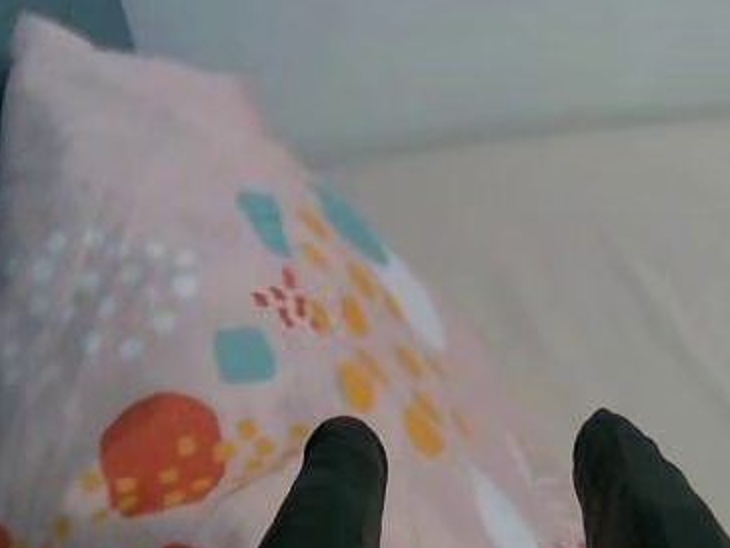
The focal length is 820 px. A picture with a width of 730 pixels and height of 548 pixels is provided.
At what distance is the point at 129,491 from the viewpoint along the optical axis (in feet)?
0.636

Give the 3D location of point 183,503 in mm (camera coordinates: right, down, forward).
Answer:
(-41, 52, 188)

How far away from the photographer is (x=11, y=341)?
243 mm

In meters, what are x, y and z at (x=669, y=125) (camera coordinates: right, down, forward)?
(0.299, -0.145, 0.804)

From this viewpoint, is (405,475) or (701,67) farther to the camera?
(701,67)

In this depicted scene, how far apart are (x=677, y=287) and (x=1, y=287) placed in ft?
1.671

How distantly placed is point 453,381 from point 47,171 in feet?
0.509

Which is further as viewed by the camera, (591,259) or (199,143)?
(591,259)

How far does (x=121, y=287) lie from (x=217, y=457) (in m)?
0.066

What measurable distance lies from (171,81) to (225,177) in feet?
0.247

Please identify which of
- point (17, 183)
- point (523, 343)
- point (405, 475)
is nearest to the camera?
point (405, 475)

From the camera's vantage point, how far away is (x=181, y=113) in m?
0.321

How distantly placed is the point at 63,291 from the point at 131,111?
9.1 centimetres

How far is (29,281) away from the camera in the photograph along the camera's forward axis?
25.4 centimetres

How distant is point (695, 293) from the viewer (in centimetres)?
62.3

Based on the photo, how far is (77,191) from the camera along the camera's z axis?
272mm

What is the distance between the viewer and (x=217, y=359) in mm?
221

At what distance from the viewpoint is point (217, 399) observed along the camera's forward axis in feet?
0.693

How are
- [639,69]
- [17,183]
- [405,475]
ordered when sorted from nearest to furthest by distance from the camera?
[405,475] < [17,183] < [639,69]

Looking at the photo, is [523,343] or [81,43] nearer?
[81,43]

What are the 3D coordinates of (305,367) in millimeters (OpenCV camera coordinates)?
(-16, 26, 229)

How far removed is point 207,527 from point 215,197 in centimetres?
12.7

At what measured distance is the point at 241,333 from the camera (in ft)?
0.756
